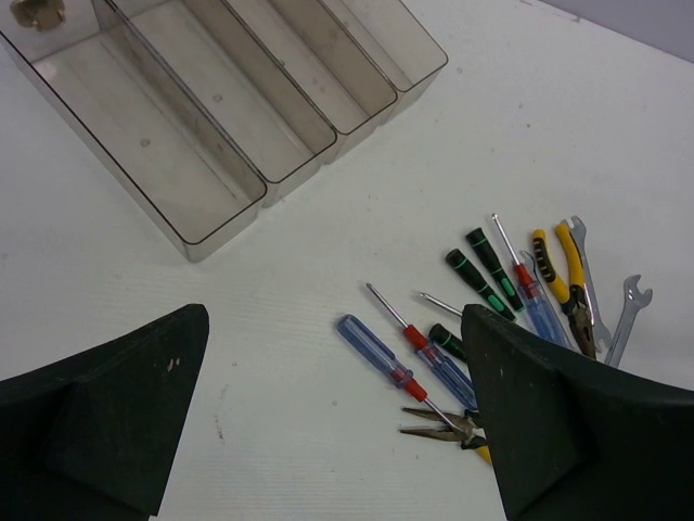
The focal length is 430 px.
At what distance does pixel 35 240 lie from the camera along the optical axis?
324mm

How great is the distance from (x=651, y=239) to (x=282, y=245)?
46.5 cm

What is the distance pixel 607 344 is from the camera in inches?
18.44

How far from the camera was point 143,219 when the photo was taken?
1.155 ft

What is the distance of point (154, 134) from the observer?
36.9 centimetres

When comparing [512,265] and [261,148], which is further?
[512,265]

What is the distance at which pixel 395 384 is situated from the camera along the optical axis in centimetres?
38.3

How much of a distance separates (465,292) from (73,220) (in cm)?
35.7

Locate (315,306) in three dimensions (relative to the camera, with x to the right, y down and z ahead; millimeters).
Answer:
(-31, 36, 379)

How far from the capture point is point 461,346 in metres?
0.400

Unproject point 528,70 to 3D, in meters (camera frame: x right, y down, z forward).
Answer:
(0.228, -0.250, 0.534)

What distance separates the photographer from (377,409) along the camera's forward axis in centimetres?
37.5

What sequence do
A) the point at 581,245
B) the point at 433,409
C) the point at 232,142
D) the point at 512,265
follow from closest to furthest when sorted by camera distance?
the point at 232,142
the point at 433,409
the point at 512,265
the point at 581,245

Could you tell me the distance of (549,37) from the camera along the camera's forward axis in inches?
22.08

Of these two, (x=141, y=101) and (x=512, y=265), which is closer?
(x=141, y=101)

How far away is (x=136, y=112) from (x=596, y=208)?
20.24 inches

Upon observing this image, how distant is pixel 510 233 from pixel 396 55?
231mm

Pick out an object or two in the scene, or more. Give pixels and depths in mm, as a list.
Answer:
- white table [326,232]: 399 mm
